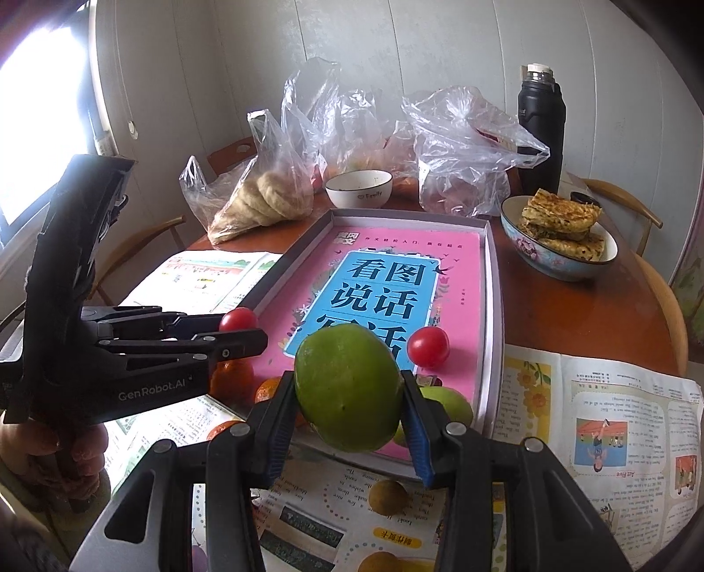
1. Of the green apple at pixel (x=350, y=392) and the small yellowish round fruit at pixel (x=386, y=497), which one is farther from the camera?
The small yellowish round fruit
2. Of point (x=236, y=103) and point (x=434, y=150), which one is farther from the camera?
Point (x=236, y=103)
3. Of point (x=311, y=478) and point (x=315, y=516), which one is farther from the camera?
Point (x=311, y=478)
